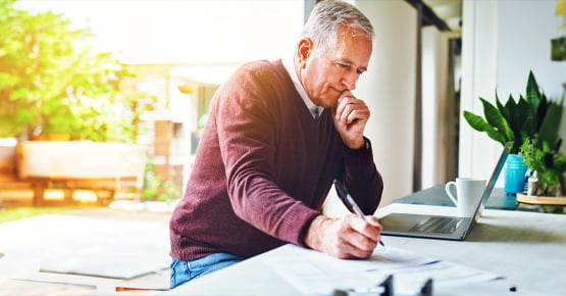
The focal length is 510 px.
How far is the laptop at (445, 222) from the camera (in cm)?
130.7
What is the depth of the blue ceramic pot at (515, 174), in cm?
217.8
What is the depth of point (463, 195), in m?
1.474
